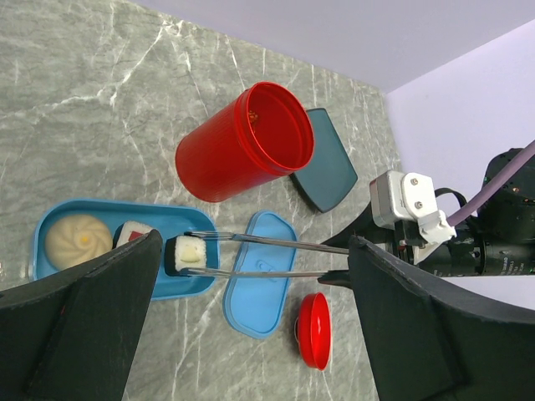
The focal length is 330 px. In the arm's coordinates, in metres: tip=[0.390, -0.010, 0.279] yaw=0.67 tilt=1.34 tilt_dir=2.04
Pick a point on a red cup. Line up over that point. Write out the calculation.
Red cup: pixel (261, 154)
Spot straight below the gripper: (94, 289)
Offset right in the image ≈ 0.097 m
Offset up in the image ≈ 0.132 m
Image right, in the arm's axes = (cos(yaw), sin(yaw)) = (cos(0.67), sin(0.67)) = (0.784, 0.621)
Image up, in the arm's axes = (-sin(yaw), cos(yaw)) = (-0.621, 0.784)
Move = offset right × image right + offset up × image up = 0.097 × (0.784, 0.621) + 0.132 × (-0.621, 0.784) = (-0.006, 0.164) m
New position = tip + move = (0.390, -0.010) + (-0.006, 0.164) = (0.384, 0.154) m
Distance to move = √((-0.006)² + 0.164²) = 0.164 m
Lined up already (within 0.02 m)? 0.164 ≥ 0.02, so no
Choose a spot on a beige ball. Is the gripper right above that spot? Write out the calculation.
Beige ball: pixel (77, 238)
Spot straight below the gripper: (94, 289)
Offset right in the image ≈ -0.033 m
Offset up in the image ≈ 0.040 m
Image right, in the arm's axes = (cos(yaw), sin(yaw)) = (cos(0.67), sin(0.67)) = (0.784, 0.621)
Image up, in the arm's axes = (-sin(yaw), cos(yaw)) = (-0.621, 0.784)
Move = offset right × image right + offset up × image up = -0.033 × (0.784, 0.621) + 0.040 × (-0.621, 0.784) = (-0.051, 0.011) m
New position = tip + move = (0.390, -0.010) + (-0.051, 0.011) = (0.339, 0.001) m
Distance to move = √((-0.051)² + 0.011²) = 0.052 m
Lined up (within 0.02 m)? 0.052 ≥ 0.02, so no
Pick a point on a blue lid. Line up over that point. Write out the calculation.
Blue lid: pixel (253, 301)
Spot straight below the gripper: (94, 289)
Offset right in the image ≈ 0.210 m
Offset up in the image ≈ 0.004 m
Image right, in the arm's axes = (cos(yaw), sin(yaw)) = (cos(0.67), sin(0.67)) = (0.784, 0.621)
Image up, in the arm's axes = (-sin(yaw), cos(yaw)) = (-0.621, 0.784)
Move = offset right × image right + offset up × image up = 0.210 × (0.784, 0.621) + 0.004 × (-0.621, 0.784) = (0.162, 0.134) m
New position = tip + move = (0.390, -0.010) + (0.162, 0.134) = (0.552, 0.124) m
Distance to move = √(0.162² + 0.134²) = 0.210 m
Lined up already (within 0.02 m)? 0.210 ≥ 0.02, so no
